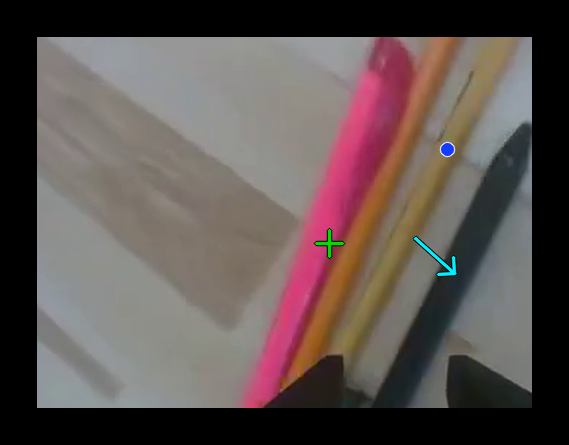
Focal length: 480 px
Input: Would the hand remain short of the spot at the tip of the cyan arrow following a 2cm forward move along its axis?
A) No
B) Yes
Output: B
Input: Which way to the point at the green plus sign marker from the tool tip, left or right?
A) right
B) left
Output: B
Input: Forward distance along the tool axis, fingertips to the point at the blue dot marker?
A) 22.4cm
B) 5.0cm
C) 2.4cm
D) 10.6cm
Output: B
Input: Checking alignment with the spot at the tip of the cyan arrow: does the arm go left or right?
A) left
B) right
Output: B
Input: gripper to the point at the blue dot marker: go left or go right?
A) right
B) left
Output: A
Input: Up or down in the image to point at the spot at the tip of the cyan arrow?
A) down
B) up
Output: B
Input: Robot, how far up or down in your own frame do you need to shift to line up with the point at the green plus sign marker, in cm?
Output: up by 1.8cm
